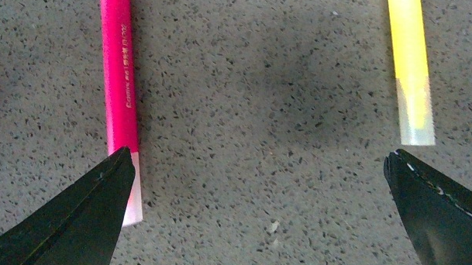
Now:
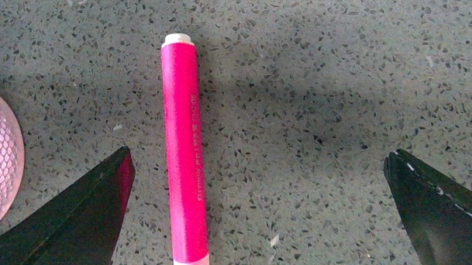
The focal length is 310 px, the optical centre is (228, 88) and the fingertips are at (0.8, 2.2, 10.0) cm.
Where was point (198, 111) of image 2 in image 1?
[128, 38]
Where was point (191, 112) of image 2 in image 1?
[122, 38]
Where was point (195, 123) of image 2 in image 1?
[126, 47]
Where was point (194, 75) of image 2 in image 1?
[125, 10]
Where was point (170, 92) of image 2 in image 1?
[104, 23]
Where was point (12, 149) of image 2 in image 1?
out of view
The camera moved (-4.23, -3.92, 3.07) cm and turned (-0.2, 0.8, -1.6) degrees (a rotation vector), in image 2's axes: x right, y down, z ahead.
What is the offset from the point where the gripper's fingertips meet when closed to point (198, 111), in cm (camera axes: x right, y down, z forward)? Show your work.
Match in image 1: (128, 38)
Lens distortion: small
Corrected for the turn = (128, 38) rotated by (0.2, -0.8, 1.6) degrees = (125, 34)
Shift in y = 34 − 111 = -77 px
Pixels from centre = 34 − 88 = -54 px
Depth = (focal length × move down − pixels from centre × move ahead) ÷ shift = (310 × (-3.92) − (-54) × 3.07) ÷ (-77) = (-1215.2 − (-165.78)) ÷ (-77) = -1049.42 ÷ (-77) = 13.6 cm
Right of the camera = (x − centre x) × depth ÷ focal length = (198 − 228) × 13.6 ÷ 310 = -1.3 cm
Down from the camera = (y − centre y) × depth ÷ focal length = (111 − 88) × 13.6 ÷ 310 = 1.0 cm
From the fingertips = (right, down, depth) − fingertips = (-1.3, 1.0, 13.6) − (0.8, 2.2, 10.0) = (-2.1, -1.2, 3.6) cm
Would the fingertips close on that exact spot? no
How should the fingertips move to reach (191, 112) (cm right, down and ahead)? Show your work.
Match in image 1: (122, 38)
Lens distortion: small
Corrected for the turn = (122, 38) rotated by (0.2, -0.8, 1.6) degrees = (119, 34)
Shift in y = 34 − 112 = -78 px
Pixels from centre = 34 − 88 = -54 px
Depth = (focal length × move down − pixels from centre × move ahead) ÷ shift = (310 × (-3.92) − (-54) × 3.07) ÷ (-78) = (-1215.2 − (-165.78)) ÷ (-78) = -1049.42 ÷ (-78) = 13.5 cm
Right of the camera = (x − centre x) × depth ÷ focal length = (191 − 228) × 13.5 ÷ 310 = -1.6 cm
Down from the camera = (y − centre y) × depth ÷ focal length = (112 − 88) × 13.5 ÷ 310 = 1.0 cm
From the fingertips = (right, down, depth) − fingertips = (-1.6, 1.0, 13.5) − (0.8, 2.2, 10.0) = (-2.4, -1.2, 3.5) cm
Would the fingertips close on that exact spot? no
